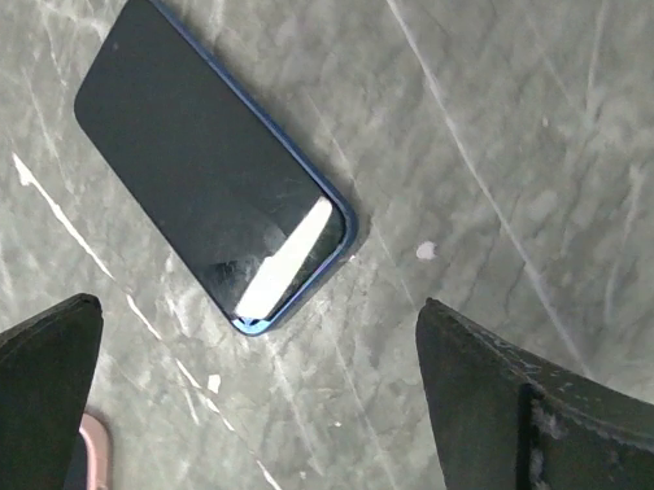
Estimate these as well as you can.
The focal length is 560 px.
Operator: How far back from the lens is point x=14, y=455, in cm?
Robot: 9.7
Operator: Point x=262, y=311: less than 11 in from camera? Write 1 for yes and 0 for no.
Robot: 1
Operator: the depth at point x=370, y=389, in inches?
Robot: 8.3
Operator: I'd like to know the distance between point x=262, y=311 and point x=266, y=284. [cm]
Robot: 1.1
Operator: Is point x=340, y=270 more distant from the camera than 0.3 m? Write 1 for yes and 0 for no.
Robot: 0
